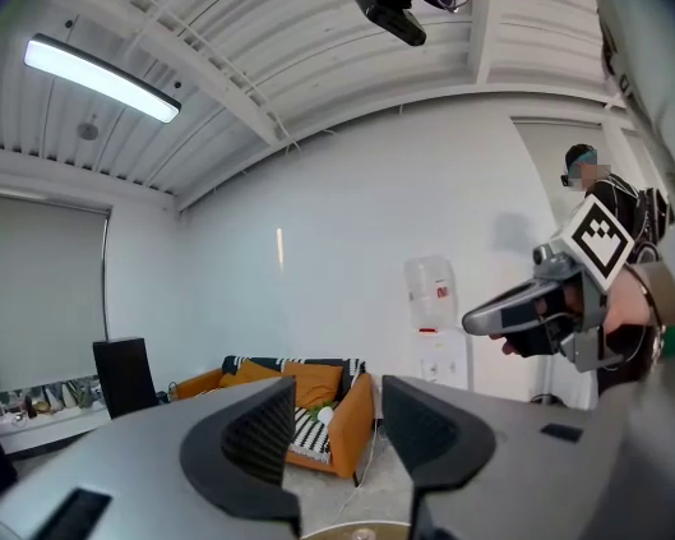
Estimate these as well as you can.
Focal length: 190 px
Input: Depth reading at the surface at (223, 197)? Give it in m.
Output: Looks like 2.27 metres.
Input: how far away is the surface at (504, 176) from the camera in this shot
Give it in m.
Output: Looks like 1.18 metres.
Input: I'd like the distance from the camera to the surface at (496, 312). Give it in m.
Output: 0.16 metres.
Input: Does the surface at (371, 315) lie farther from the camera than the surface at (208, 243)? True or false?
Output: false
Input: How far do you reckon the surface at (504, 176) is from the surface at (198, 238)? Give it in m.
Output: Estimated: 3.54 metres.
